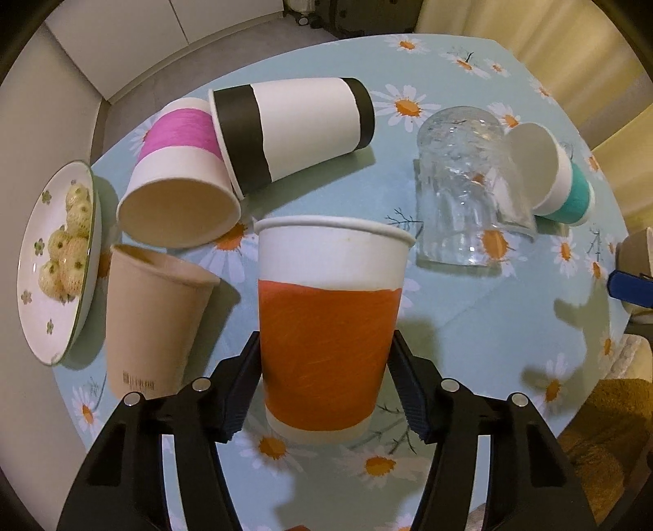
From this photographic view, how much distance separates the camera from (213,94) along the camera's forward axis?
0.098 meters

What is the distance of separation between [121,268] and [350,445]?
0.561ft

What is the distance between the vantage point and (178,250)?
0.521 feet

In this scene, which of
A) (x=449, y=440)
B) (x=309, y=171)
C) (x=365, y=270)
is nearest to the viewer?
(x=449, y=440)

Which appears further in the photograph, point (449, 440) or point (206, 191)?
point (206, 191)

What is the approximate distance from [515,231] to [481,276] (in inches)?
2.27

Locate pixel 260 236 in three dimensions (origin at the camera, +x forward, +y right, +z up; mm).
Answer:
(93, -26, 14)

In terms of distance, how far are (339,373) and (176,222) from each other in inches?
4.74

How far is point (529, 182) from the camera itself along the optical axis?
133 mm

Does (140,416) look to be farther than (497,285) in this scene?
No

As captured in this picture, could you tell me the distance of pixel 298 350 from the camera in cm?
8.5

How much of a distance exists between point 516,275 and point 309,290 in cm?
17.3

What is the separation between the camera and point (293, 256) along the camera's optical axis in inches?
3.27

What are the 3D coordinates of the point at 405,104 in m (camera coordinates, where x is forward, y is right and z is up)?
(0.181, 0.070, 0.151)

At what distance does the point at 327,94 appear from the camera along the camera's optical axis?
0.116 metres

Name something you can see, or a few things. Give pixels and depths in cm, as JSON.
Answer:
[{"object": "orange-banded paper cup", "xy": [331, 323], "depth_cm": 8.4}, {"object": "pink-banded cup", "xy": [180, 176], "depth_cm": 9.5}, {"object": "black-banded cup", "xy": [292, 131], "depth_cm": 11.6}, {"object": "tan paper cup", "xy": [153, 315], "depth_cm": 9.8}]

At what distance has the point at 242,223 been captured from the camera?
0.533ft

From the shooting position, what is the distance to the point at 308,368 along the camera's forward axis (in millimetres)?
85
